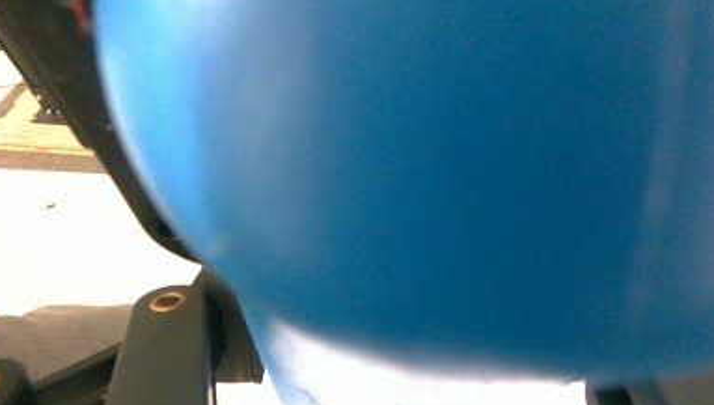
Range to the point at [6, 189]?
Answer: 48.4 inches or so.
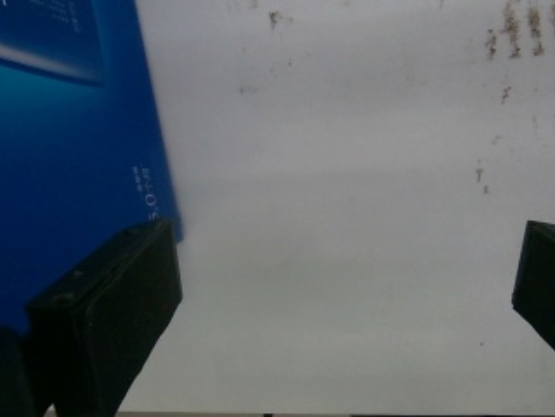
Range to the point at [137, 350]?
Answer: 3.0 inches or so.
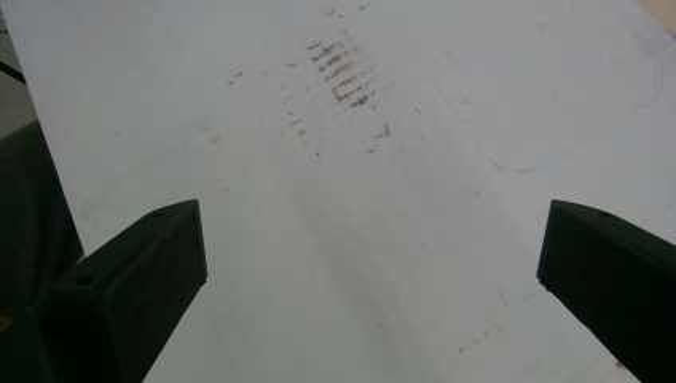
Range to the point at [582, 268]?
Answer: 3.1 inches or so.
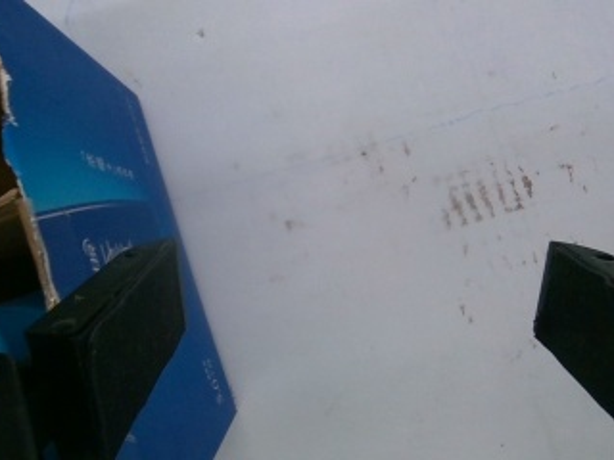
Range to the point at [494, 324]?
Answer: 12.1 inches or so.
